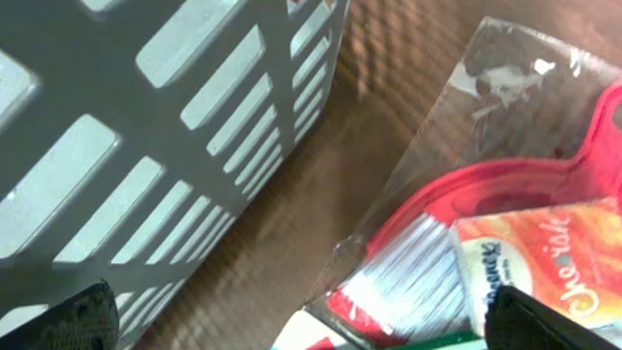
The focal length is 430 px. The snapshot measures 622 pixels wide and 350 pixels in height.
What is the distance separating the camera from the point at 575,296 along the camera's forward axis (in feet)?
0.626

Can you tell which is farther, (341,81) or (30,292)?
(341,81)

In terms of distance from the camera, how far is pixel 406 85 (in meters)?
0.286

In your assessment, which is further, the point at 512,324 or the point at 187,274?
the point at 187,274

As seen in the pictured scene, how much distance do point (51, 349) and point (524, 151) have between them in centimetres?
26.1

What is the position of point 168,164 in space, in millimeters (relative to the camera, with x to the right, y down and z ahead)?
(-42, -3, 123)

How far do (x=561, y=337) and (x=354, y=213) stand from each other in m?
0.190

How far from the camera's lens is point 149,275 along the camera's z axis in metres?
0.174

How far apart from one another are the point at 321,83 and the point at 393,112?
0.283 ft

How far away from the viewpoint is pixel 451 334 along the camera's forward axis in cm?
22.3

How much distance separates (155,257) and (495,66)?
0.239 meters

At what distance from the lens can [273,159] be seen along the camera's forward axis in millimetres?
222

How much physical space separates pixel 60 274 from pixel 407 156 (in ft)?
0.670

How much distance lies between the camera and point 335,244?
0.839 feet

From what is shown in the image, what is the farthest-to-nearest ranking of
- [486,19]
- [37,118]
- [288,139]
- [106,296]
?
[486,19] > [288,139] > [106,296] > [37,118]

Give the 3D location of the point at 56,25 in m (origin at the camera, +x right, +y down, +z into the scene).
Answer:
(-0.038, -0.022, 0.061)

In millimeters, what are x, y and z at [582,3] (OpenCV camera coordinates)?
(195, -124, 303)

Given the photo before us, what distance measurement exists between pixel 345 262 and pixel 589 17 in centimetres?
24.6

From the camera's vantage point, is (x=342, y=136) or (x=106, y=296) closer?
(x=106, y=296)

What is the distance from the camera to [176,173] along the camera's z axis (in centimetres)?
13.2

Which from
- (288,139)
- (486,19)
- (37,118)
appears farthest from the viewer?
(486,19)

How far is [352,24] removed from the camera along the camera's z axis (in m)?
0.300

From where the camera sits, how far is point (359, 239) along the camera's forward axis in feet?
0.831
